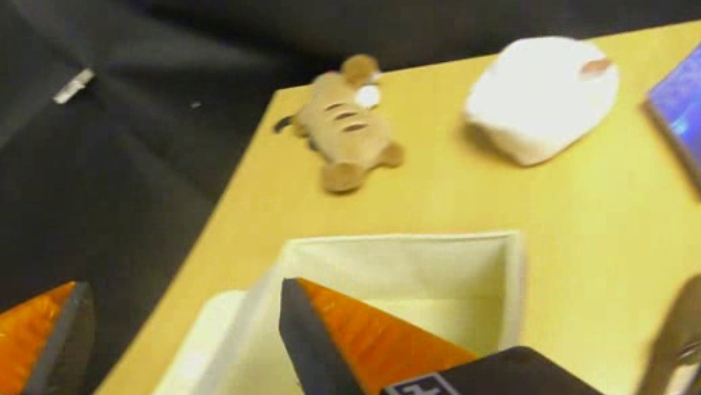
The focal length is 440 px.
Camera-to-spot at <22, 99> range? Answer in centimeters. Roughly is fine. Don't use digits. Sixty-nine centimetres.
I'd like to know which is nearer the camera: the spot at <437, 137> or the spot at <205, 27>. The spot at <437, 137>.
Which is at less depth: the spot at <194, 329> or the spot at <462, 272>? The spot at <462, 272>.
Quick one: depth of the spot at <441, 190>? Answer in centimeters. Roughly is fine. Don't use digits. Fifty-six centimetres.
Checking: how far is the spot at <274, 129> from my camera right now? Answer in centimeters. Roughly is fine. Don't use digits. Eighty centimetres.
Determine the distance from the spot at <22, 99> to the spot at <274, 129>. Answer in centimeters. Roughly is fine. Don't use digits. Fifty-three centimetres.
